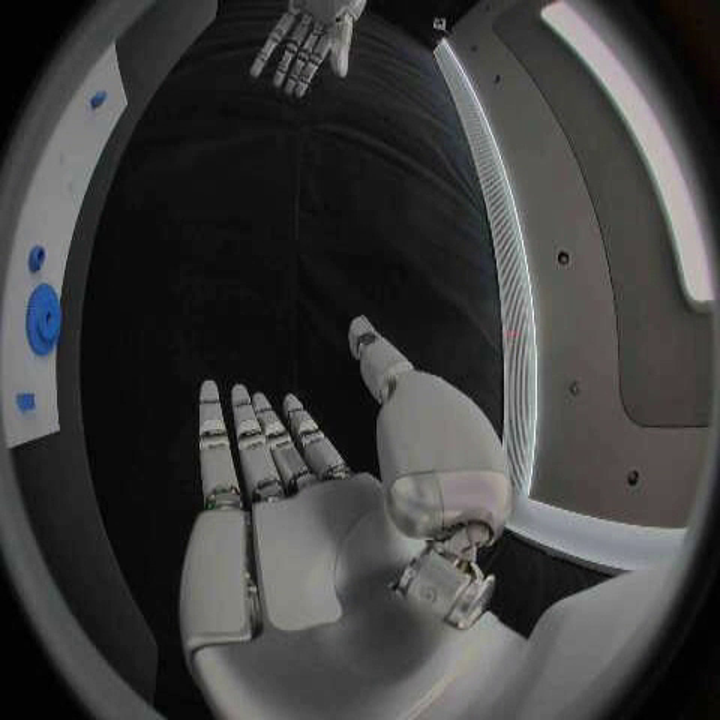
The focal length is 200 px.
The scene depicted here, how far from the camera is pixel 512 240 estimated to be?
991 mm

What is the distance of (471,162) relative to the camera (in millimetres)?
1129

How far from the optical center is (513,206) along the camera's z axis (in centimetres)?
95.6

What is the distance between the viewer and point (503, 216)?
40.28 inches

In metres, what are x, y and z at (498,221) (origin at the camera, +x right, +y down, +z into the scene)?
(0.980, -0.751, 1.052)

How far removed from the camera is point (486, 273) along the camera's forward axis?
40.16 inches

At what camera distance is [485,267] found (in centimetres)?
102.0

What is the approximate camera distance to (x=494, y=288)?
1047mm

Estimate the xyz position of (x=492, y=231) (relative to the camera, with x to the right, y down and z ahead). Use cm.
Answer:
(93.8, -69.2, 108.5)

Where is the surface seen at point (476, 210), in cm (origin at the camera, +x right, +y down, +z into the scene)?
(79.4, -77.5, 104.9)

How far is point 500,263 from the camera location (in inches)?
41.52

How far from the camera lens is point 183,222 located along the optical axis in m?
0.407
